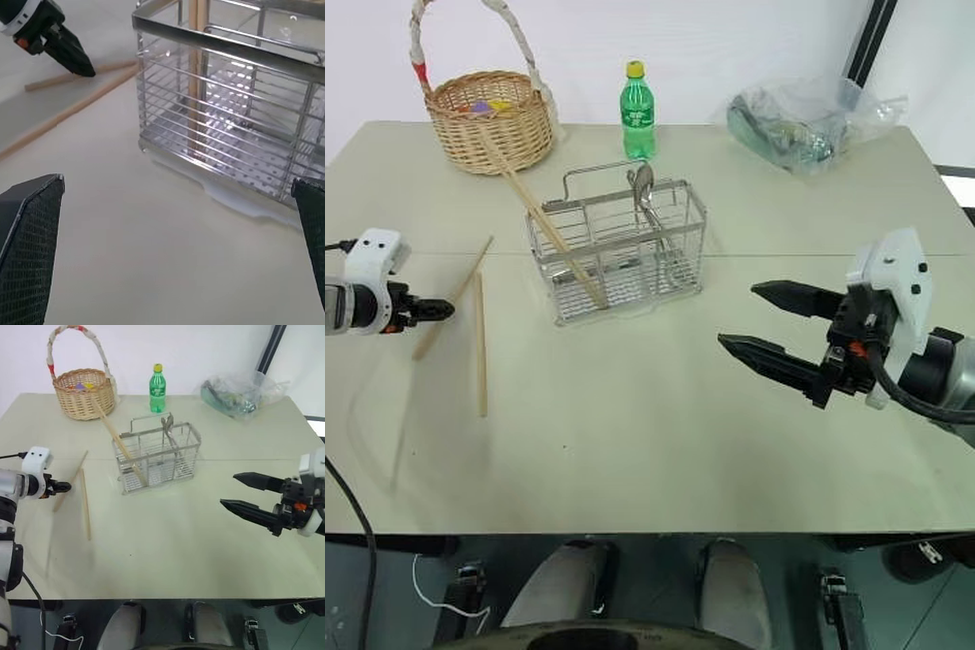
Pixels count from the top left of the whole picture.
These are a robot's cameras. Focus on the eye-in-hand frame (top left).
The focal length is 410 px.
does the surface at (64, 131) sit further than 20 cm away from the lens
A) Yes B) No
A) Yes
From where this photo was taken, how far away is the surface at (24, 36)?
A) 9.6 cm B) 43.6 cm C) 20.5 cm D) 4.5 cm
B) 43.6 cm
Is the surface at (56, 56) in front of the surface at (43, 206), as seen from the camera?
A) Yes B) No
B) No
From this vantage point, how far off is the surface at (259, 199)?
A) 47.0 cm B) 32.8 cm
B) 32.8 cm
